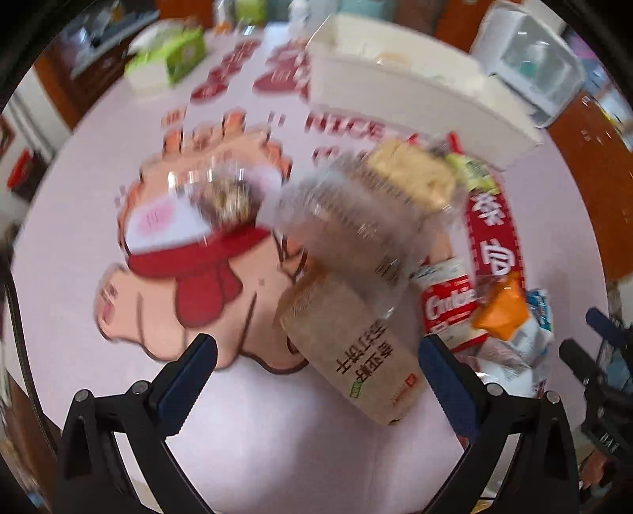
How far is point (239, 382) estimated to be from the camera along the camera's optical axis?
0.511 ft

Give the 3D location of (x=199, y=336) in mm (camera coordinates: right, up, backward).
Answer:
(-52, -31, -98)

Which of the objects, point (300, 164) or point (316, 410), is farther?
point (300, 164)

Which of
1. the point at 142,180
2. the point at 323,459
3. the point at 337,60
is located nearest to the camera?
the point at 323,459

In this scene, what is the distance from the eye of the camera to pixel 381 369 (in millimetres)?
154

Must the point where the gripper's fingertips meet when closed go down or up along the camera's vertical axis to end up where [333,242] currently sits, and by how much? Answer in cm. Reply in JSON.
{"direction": "up", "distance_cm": 5.1}

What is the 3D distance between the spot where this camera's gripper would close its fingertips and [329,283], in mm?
47

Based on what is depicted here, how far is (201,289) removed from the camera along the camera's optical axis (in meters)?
0.174

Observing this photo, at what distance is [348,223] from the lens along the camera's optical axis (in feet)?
0.488

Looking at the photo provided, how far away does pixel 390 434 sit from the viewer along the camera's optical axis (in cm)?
15.1

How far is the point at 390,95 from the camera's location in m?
0.204

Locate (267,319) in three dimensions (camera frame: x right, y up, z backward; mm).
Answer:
(-34, -37, -172)

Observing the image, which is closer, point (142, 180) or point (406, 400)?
point (406, 400)

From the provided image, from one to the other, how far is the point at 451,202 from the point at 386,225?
0.075m

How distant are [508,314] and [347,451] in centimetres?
16.1

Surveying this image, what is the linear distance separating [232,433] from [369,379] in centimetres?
10.9

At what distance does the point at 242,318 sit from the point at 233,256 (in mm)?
50

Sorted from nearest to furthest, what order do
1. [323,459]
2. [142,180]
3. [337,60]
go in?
[323,459]
[337,60]
[142,180]

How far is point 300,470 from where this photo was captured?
13.7cm

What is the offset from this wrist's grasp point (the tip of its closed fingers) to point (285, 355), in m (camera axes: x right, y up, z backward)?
(-0.021, -0.028, -0.035)

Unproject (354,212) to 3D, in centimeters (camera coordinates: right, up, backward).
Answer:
(2.5, 3.5, -15.1)

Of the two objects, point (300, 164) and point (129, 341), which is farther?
point (300, 164)

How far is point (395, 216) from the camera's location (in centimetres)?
15.8

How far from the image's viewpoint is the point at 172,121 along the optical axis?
9.06 inches

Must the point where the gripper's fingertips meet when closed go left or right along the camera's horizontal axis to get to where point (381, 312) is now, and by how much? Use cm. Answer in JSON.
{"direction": "right", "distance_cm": 4.7}

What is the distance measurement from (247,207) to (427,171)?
0.152 meters

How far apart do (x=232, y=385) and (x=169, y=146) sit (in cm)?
25.6
